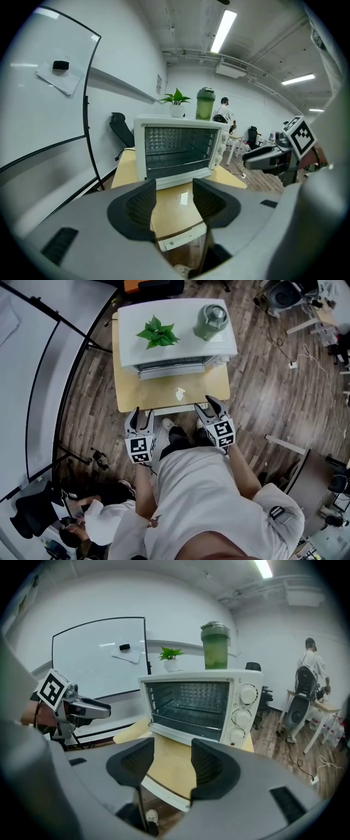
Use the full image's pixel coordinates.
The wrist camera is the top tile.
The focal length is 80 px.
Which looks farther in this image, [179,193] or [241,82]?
[241,82]

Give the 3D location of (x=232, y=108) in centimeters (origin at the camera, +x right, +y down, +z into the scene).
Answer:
(232.5, -116.6, 275.7)

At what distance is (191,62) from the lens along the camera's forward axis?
2.548 m

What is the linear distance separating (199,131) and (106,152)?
1320 mm

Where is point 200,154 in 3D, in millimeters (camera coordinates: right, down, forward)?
(156, 94, 467)

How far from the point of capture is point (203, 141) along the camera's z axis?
1.466 ft

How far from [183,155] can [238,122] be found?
3516mm

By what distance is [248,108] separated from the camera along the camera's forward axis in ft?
8.526

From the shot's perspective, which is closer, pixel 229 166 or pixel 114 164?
pixel 114 164

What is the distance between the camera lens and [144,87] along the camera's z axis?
156.2cm

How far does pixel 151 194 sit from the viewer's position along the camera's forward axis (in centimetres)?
9.4

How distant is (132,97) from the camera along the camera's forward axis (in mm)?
1467

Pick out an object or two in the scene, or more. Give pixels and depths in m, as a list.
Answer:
- oven (177, 147): 0.582 m

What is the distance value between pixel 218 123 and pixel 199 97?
0.144 meters

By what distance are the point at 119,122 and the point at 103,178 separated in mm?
913

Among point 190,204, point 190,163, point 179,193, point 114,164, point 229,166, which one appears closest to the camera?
point 190,204

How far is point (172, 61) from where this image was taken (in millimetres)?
2544

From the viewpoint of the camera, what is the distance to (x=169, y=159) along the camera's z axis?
1.575ft
